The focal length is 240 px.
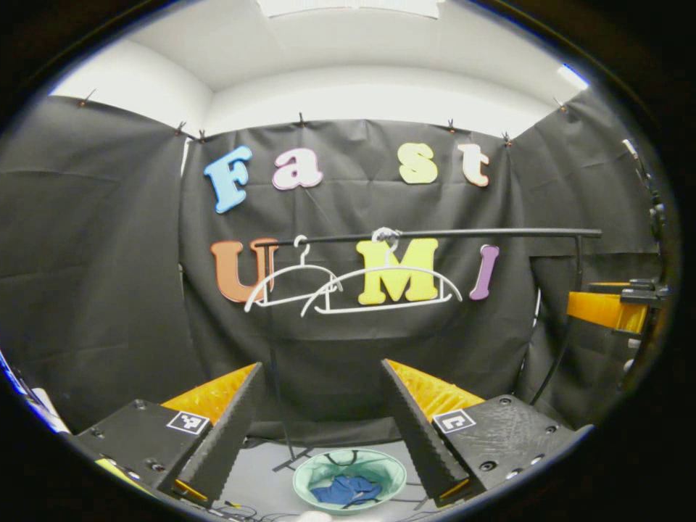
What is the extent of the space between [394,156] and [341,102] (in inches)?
24.92

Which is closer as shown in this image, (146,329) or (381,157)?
(146,329)

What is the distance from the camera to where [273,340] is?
0.843 metres

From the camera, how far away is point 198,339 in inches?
32.40

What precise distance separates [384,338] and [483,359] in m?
0.537

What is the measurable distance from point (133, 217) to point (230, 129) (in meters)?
0.694

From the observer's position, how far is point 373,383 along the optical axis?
0.865 metres

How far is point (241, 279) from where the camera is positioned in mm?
863

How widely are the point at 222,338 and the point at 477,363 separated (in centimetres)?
118.3

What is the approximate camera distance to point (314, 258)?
876 millimetres

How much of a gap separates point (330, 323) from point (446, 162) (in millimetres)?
931

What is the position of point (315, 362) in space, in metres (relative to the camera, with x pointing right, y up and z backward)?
(-0.125, -0.468, -0.848)

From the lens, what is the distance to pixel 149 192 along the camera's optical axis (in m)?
0.637

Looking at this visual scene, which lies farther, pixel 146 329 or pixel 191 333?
pixel 191 333

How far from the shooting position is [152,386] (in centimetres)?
52.2

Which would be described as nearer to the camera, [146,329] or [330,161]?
[146,329]

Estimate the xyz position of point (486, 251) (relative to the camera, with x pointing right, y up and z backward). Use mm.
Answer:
(593, 50, -859)

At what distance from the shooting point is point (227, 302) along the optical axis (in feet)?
2.795

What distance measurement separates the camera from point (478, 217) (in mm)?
896

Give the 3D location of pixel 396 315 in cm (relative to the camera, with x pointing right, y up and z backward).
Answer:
(19.3, -24.2, -87.6)

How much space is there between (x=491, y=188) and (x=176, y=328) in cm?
154.4
